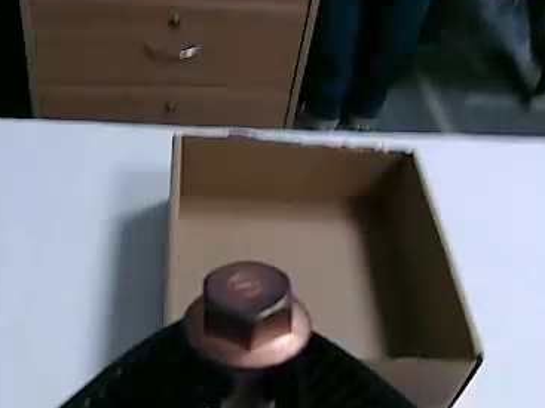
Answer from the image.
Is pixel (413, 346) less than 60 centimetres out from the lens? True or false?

True

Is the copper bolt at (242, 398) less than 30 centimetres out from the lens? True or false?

True

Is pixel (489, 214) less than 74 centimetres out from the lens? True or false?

True

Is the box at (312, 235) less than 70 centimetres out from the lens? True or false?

True

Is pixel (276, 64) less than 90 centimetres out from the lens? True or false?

False

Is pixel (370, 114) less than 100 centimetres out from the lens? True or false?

False

